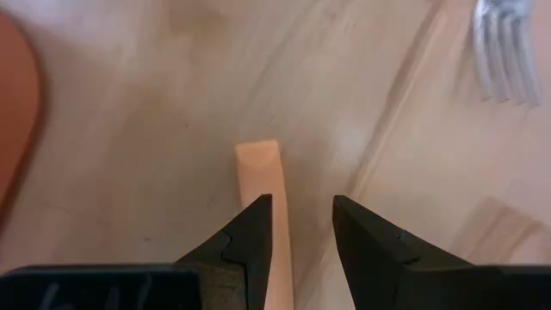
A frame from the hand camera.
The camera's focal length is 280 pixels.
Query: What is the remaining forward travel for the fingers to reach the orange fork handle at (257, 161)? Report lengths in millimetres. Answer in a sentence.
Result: Looking down the gripper's axis, the fingertips are behind the orange fork handle at (257, 161) by 19 millimeters.
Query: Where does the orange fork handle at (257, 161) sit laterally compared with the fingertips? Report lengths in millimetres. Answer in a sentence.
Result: The left/right displacement of the orange fork handle at (257, 161) relative to the tool tip is 19 millimeters to the left.
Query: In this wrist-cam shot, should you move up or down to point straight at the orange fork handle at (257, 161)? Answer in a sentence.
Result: Judging by the wrist camera, the tool tip reaches alignment with the orange fork handle at (257, 161) by moving up.
